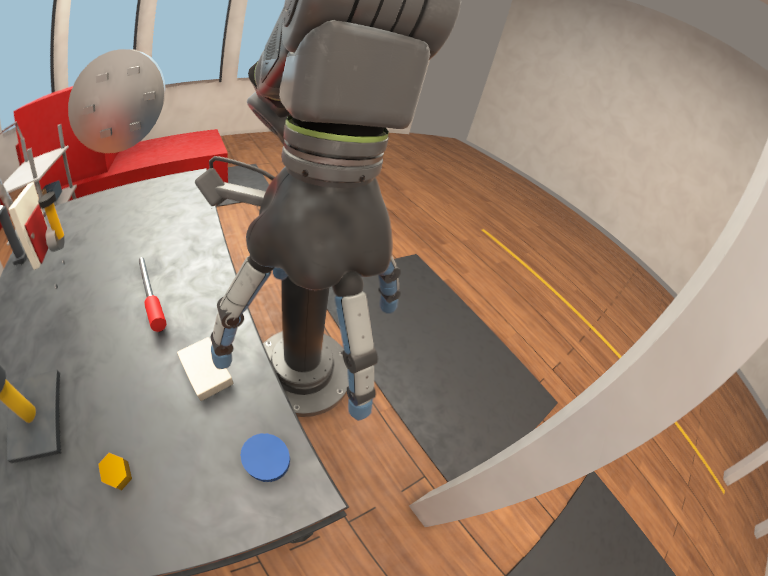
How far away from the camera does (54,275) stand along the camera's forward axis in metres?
0.443

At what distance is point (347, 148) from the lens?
0.136m

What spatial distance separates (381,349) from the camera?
160.4 cm

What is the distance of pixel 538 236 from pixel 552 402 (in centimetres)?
236.2

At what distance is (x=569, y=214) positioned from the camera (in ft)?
14.776

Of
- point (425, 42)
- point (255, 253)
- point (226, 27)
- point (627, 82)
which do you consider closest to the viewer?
point (425, 42)

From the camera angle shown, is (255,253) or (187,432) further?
(187,432)

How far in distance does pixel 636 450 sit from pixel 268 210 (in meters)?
2.428

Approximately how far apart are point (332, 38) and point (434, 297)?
196.5 centimetres

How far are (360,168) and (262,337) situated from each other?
1514mm

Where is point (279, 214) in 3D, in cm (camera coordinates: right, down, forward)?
(-5.6, -3.9, 15.3)

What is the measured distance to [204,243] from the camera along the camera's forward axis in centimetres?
66.3

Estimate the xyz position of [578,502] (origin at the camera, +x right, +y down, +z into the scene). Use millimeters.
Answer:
(1015, 1120, 1072)

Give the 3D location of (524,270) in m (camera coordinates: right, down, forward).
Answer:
(1.306, -0.163, 2.613)

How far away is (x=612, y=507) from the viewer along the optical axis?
3.399 feet

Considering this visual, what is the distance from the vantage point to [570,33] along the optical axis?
3.706 meters

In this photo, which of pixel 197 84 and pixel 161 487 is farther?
pixel 197 84

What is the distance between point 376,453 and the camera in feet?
3.884

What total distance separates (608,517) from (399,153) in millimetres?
4872

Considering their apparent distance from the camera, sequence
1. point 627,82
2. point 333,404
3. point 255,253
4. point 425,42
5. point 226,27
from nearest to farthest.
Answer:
1. point 425,42
2. point 255,253
3. point 333,404
4. point 226,27
5. point 627,82

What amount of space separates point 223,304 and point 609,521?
6.571ft

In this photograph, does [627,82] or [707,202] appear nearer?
[707,202]

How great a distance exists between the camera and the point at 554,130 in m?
4.923
